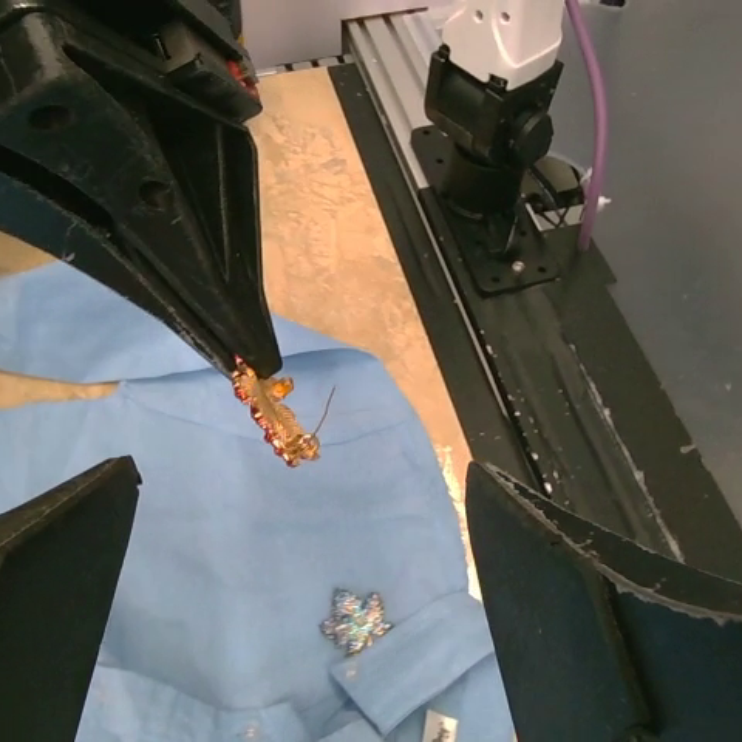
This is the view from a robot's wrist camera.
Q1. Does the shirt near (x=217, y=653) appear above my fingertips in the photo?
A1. Nope.

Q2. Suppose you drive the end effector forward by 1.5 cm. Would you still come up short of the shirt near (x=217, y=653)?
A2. Yep

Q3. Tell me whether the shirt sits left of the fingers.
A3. Yep

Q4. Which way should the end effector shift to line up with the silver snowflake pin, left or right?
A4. Hmm, right.

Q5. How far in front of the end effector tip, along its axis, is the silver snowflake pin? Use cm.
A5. 5.2 cm in the pointing direction.

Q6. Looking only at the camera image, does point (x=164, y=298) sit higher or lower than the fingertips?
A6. In the camera image, point (x=164, y=298) appears higher than the fingertips.

